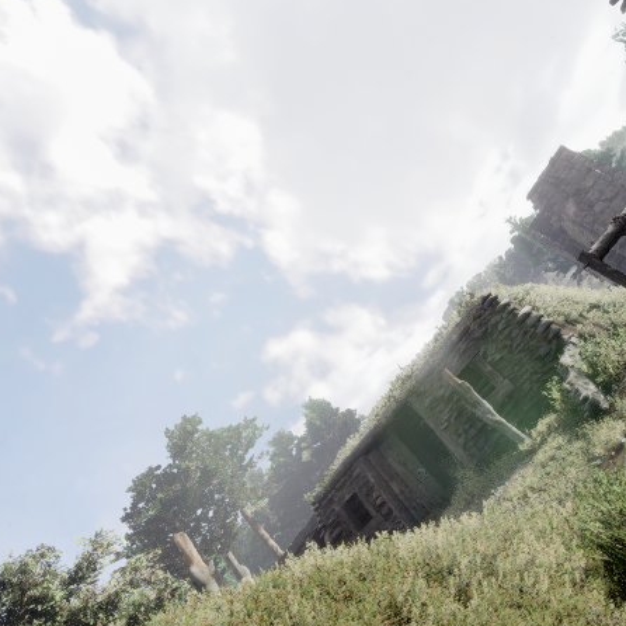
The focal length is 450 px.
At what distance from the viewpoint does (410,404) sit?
11.7 metres

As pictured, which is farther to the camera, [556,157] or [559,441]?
[556,157]

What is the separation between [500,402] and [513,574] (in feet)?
25.8

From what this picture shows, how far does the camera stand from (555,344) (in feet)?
30.4

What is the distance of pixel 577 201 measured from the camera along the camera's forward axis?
2273cm

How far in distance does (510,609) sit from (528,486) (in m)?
4.76

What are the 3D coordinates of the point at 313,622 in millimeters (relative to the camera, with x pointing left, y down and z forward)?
(-20, 1558, 2298)

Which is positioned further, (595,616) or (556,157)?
(556,157)

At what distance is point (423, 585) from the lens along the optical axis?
2.57 meters

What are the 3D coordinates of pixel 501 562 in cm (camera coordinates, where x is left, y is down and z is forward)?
(-141, 184, 321)

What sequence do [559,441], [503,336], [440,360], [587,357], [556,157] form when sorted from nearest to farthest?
[559,441] < [587,357] < [503,336] < [440,360] < [556,157]

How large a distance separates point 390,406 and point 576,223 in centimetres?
1837

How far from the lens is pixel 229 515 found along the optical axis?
96.3ft

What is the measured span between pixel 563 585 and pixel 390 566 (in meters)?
1.10

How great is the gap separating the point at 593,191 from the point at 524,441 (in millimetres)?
20144

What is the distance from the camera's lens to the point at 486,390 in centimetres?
1715

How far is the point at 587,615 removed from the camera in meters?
2.47

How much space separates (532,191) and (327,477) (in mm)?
26593

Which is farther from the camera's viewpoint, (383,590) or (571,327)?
(571,327)

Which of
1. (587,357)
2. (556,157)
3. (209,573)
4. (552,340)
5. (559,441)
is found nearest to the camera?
(559,441)

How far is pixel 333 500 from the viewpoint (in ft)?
44.9

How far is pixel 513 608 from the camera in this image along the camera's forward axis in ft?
8.18

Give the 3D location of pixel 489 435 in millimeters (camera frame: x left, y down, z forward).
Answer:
(-4286, 2955, 10448)
